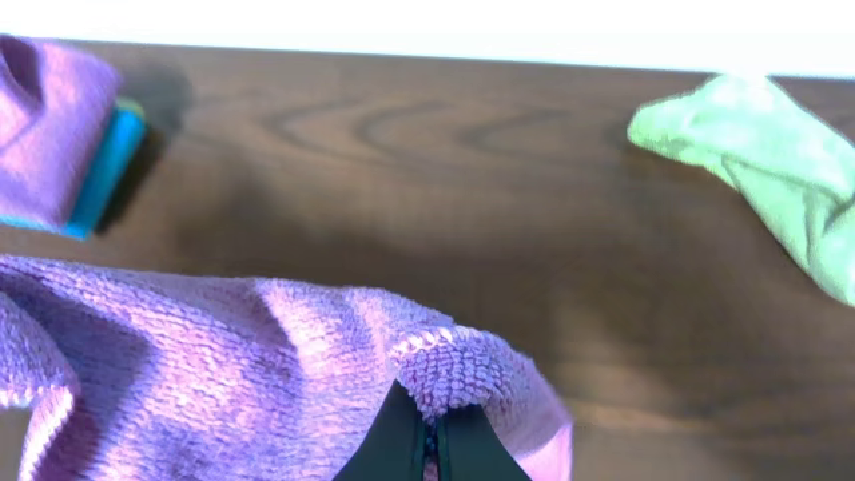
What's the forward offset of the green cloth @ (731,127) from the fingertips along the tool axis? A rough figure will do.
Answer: I'd say 12in.
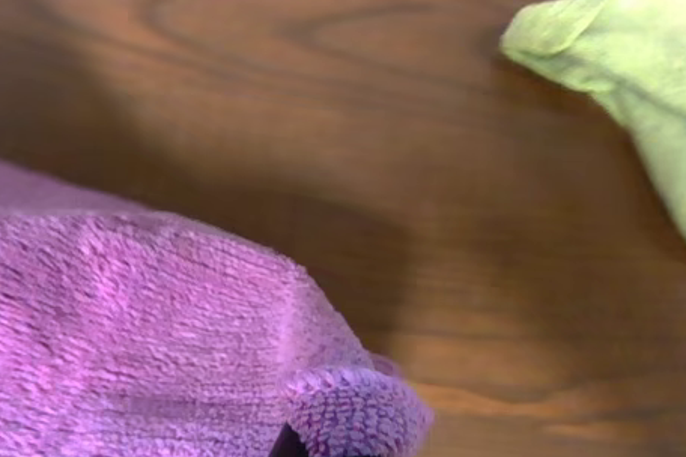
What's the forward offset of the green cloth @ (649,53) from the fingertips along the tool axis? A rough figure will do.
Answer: I'd say 11in.
